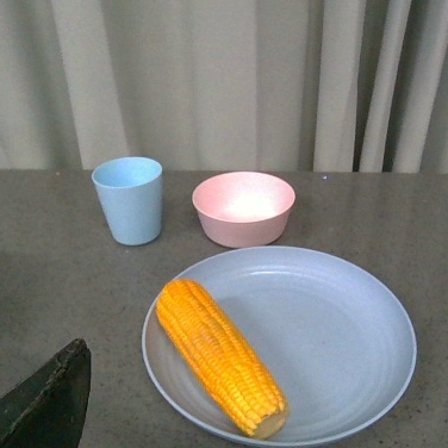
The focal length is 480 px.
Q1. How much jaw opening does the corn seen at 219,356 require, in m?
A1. The corn seen at 219,356: about 0.046 metres.

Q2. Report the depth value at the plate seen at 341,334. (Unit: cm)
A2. About 42.5 centimetres.

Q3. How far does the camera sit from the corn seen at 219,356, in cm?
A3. Depth: 34.6 centimetres.

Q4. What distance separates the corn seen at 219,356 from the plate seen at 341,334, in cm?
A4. Roughly 13.1 centimetres.

